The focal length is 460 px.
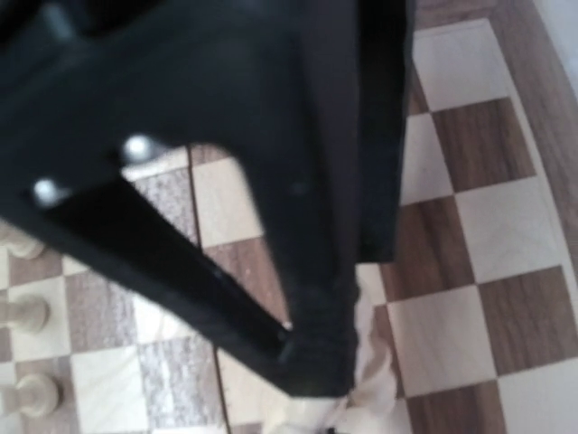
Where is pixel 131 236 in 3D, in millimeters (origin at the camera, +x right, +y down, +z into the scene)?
(-26, 3, 75)

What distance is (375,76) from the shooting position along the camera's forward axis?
101 mm

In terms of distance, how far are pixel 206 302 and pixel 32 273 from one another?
0.129 meters

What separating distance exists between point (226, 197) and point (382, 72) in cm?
8.0

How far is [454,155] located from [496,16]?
0.061m

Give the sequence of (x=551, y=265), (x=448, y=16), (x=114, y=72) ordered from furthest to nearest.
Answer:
(x=448, y=16)
(x=551, y=265)
(x=114, y=72)

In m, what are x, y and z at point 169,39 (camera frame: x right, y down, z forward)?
(-0.010, -0.016, 0.038)

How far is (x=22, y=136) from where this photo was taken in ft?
0.168

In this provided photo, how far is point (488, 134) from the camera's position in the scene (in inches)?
5.91

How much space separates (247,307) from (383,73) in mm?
59

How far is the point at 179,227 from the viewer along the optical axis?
0.164 metres

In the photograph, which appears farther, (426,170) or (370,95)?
(426,170)

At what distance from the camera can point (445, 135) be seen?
0.153 meters

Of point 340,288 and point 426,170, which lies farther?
point 426,170

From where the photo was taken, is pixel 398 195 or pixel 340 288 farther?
pixel 398 195

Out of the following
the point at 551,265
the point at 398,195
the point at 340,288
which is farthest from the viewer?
the point at 551,265

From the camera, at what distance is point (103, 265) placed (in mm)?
73

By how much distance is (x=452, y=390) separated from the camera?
0.442ft

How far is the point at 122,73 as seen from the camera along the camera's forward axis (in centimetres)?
4.2

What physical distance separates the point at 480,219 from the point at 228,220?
0.085 meters

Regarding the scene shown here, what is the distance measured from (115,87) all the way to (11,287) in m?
0.168

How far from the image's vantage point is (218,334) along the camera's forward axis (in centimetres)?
8.2

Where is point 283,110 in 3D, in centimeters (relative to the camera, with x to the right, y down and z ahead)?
(0.0, -1.0, 4.2)
